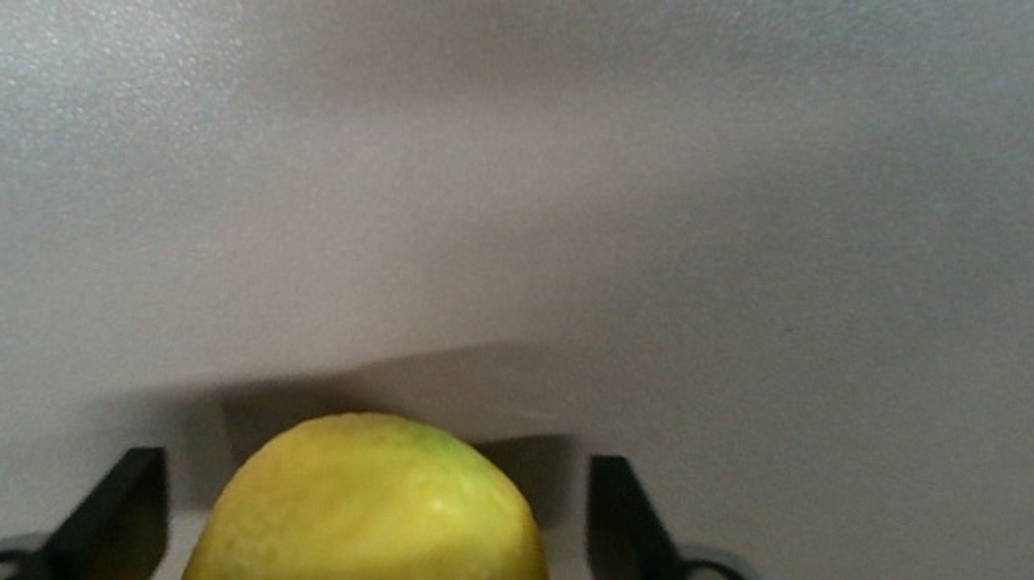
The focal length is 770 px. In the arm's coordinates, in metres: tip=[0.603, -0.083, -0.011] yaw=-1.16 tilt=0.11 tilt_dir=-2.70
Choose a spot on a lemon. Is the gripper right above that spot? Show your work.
Lemon: pixel (361, 577)
Spot straight below the gripper: (377, 496)
Error right in the image ≈ 0.002 m
Error up in the image ≈ 0.025 m, ignoring height (the point only appears below the landing spot because of the viewpoint)
Image right, in the arm's axes = (cos(yaw), sin(yaw)) = (cos(-1.16), sin(-1.16)) = (0.399, -0.917)
Image up, in the arm's axes = (-sin(yaw), cos(yaw)) = (0.917, 0.399)
Move = error right * image right + error up * image up = 0.002 * (0.399, -0.917) + 0.025 * (0.917, 0.399) = (0.024, 0.008) m
Target = tip + move = (0.603, -0.083) + (0.024, 0.008) = (0.627, -0.075) m
Length of the move = sqrt(0.024^2 + 0.008^2) = 0.025 m
Lined up (within 0.02 m)? 0.025 >= 0.02, so no
